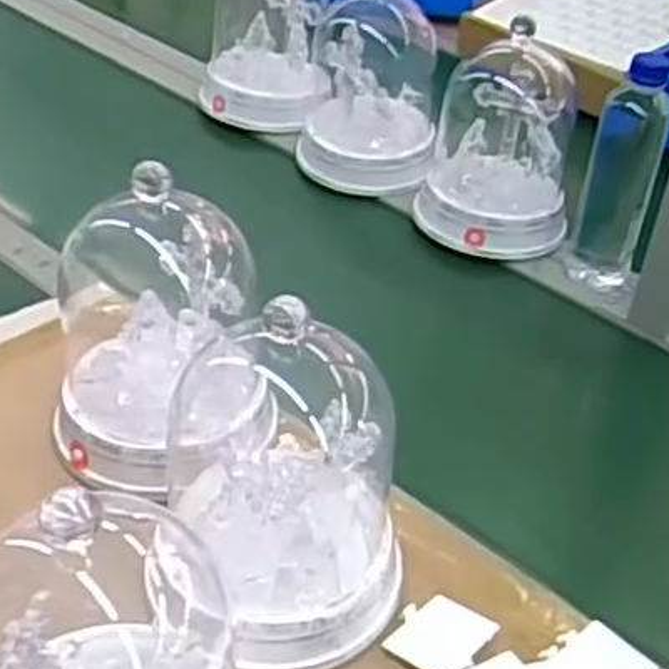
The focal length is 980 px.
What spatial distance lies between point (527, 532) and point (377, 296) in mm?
326

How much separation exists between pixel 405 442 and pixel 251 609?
628 mm

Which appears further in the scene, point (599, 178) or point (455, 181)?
point (455, 181)

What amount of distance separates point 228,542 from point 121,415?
17.0 cm

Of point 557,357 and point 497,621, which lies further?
point 557,357

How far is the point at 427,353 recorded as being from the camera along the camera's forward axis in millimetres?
1116

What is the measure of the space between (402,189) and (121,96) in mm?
410

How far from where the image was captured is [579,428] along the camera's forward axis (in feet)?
3.36

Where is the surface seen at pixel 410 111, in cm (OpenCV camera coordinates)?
(8.3, -24.1, 106.0)

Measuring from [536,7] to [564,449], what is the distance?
0.68m

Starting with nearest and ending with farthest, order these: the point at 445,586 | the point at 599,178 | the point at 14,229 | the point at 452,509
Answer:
the point at 445,586, the point at 599,178, the point at 14,229, the point at 452,509

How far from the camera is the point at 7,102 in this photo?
4.268 ft

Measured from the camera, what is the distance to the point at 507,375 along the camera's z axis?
1.06 m

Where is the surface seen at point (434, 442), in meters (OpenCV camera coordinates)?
(0.119, 0.129, 1.161)

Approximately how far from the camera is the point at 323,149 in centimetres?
104.1

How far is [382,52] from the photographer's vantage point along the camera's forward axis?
1.03 meters

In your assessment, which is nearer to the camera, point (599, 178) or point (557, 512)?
point (599, 178)

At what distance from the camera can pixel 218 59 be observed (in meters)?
1.15

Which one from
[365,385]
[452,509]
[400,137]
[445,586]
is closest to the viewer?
[365,385]

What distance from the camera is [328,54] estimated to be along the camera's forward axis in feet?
3.36

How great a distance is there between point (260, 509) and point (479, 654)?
15.8 cm

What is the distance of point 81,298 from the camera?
0.83 metres

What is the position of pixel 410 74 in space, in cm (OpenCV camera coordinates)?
(8.1, -27.6, 104.1)
